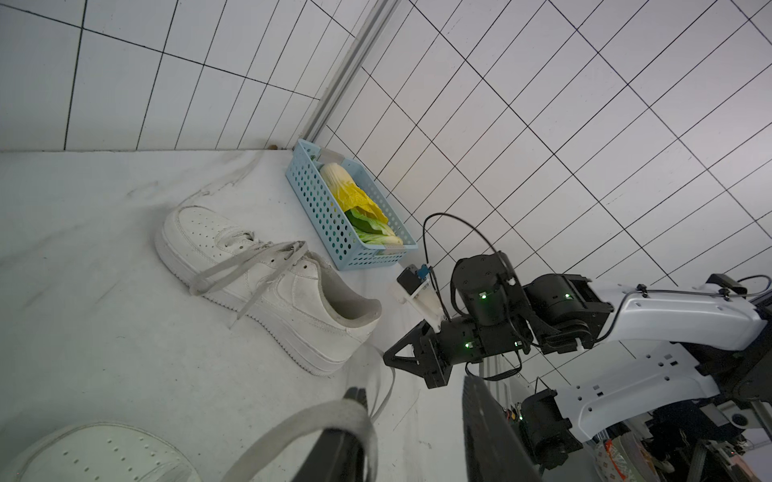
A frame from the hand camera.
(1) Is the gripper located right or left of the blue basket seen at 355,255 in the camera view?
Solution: right
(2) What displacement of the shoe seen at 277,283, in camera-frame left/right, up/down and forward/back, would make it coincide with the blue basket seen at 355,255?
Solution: right by 5.9 centimetres; up by 2.2 centimetres; forward by 18.0 centimetres
